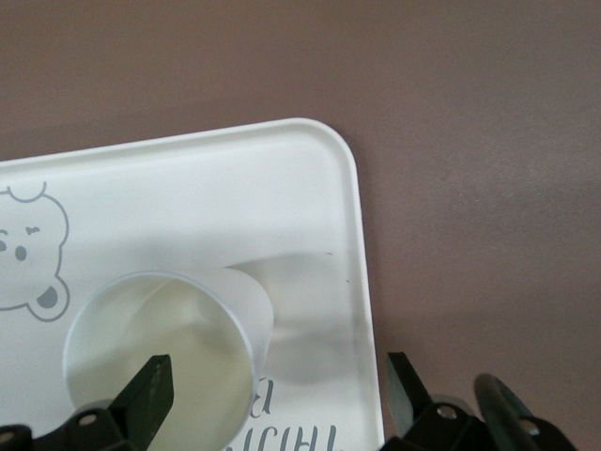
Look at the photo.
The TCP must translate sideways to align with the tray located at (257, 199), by 1.5 cm to the left.
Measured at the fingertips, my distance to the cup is 7.0 cm.
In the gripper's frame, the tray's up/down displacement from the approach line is 7.0 cm up.
